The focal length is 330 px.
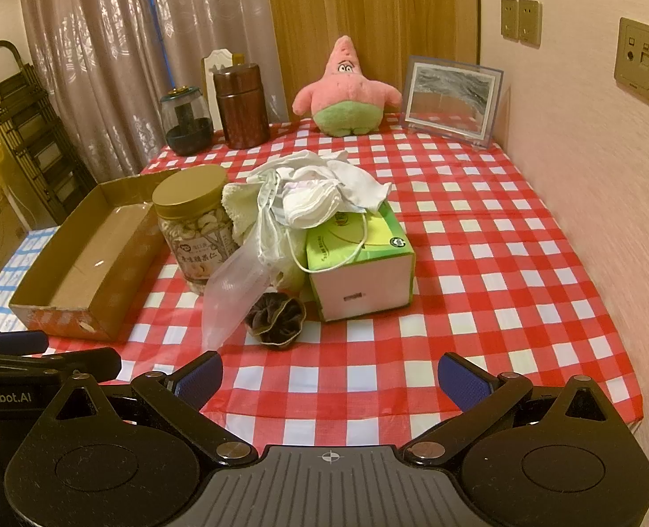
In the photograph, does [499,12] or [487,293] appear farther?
[499,12]

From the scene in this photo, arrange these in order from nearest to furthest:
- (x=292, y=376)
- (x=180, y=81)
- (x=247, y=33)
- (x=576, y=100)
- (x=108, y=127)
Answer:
1. (x=292, y=376)
2. (x=576, y=100)
3. (x=247, y=33)
4. (x=180, y=81)
5. (x=108, y=127)

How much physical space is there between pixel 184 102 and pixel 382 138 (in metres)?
0.484

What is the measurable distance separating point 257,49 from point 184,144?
105.6cm

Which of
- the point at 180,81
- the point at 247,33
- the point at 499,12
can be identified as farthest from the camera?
the point at 180,81

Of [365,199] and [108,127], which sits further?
[108,127]

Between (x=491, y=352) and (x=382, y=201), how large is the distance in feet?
0.639

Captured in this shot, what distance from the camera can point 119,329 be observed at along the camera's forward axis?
1.238ft

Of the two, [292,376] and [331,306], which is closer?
[292,376]

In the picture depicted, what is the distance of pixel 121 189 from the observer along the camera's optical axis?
592 millimetres

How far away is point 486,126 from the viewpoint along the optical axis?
0.590 m

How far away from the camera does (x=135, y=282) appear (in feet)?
1.394

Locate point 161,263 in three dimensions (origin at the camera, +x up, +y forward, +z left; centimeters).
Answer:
(0.2, 47.0, 25.1)

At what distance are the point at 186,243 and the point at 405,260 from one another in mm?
239

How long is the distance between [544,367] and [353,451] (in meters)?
0.312

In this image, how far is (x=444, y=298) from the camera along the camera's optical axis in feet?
1.175

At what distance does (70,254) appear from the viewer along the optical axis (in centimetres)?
49.2

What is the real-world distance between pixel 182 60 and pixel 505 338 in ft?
6.227

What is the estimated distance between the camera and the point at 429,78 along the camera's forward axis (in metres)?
0.629

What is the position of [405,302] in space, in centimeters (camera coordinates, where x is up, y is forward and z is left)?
(-4.2, 34.9, -8.7)

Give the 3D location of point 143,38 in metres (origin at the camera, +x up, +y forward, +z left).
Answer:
(1.216, 1.279, 0.973)

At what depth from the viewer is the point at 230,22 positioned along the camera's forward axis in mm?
1314

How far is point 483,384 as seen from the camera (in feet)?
0.326
